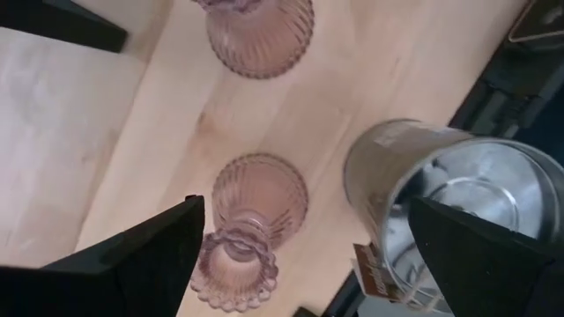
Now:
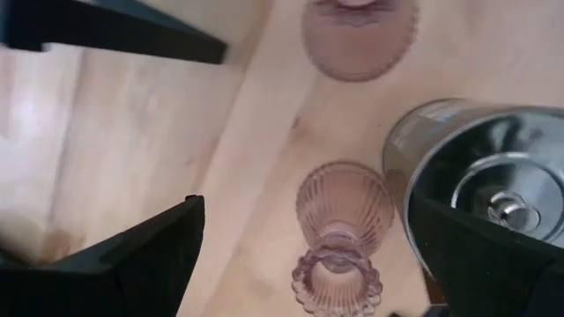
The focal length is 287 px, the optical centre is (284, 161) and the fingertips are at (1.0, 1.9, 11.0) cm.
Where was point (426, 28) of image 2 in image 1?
[320, 33]
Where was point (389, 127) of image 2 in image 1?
[295, 123]
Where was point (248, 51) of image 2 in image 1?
[151, 41]
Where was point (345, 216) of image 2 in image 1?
[258, 206]
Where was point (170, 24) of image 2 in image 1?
[66, 5]
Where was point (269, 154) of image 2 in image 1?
[174, 149]
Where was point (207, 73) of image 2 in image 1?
[105, 61]
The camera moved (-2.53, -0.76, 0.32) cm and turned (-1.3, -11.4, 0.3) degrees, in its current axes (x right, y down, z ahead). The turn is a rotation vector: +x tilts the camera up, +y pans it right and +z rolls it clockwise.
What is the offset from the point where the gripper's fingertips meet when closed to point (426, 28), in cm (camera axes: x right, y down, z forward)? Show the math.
In image 1: (320, 33)
Lens distortion: small
Without the rotation = (320, 33) rotated by (1.3, 11.4, -0.3) degrees = (380, 19)
Shift in x = 380 - 426 = -46 px
Pixels from centre = 380 - 284 = 96 px
Depth = (focal length · move right - pixels from centre · move ahead) / shift = (287 · (-2.53) - 96 · 0.32) / (-46) = (-726.11 - 30.72) / (-46) = -756.83 / (-46) = 16.5 cm
Right of the camera ≈ 8.3 cm
Down from the camera ≈ -7.8 cm
Offset = (right, down, depth) - fingertips = (8.3, -7.8, 16.5) - (1.0, 1.9, 11.0) = (7.3, -9.7, 5.5) cm
Between the fingers? no
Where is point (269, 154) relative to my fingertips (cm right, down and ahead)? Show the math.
In image 1: (174, 149)
Lens distortion: small
Without the rotation = (174, 149) rotated by (1.3, 11.4, -0.3) degrees = (235, 144)
Shift in x = 235 - 269 = -34 px
Pixels from centre = 235 - 284 = -49 px
Depth = (focal length · move right - pixels from centre · move ahead) / shift = (287 · (-2.53) - (-49) · 0.32) / (-34) = (-726.11 - (-15.68)) / (-34) = -710.43 / (-34) = 20.9 cm
Right of the camera = (x - centre x) · depth / focal length = (269 - 284) · 20.9 / 287 = -1.1 cm
Down from the camera = (y - centre y) · depth / focal length = (154 - 161) · 20.9 / 287 = -0.5 cm
Offset = (right, down, depth) - fingertips = (-1.1, -0.5, 20.9) - (1.0, 1.9, 11.0) = (-2.1, -2.4, 9.9) cm
Between the fingers? no
